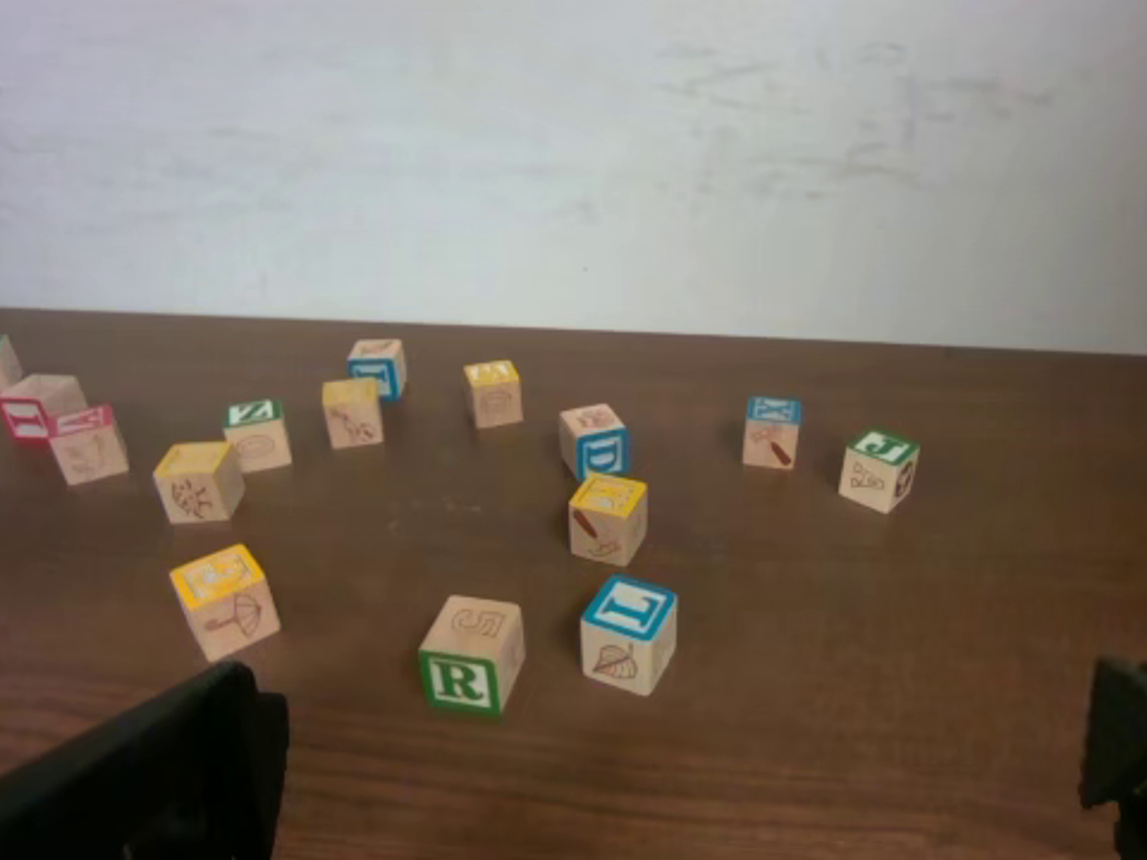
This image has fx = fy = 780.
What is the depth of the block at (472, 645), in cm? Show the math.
True size ~ 4.3 cm
Edge pixels: (463, 711), (479, 600)
Apparent size = sqrt((479 - 463)**2 + (711 - 600)**2) = 112 px
Depth = focal length * true size / apparent size = 780 * 4.3 / 112 = 29.9 cm
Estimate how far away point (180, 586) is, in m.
0.316
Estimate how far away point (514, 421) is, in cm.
50.2
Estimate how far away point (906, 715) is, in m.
0.303
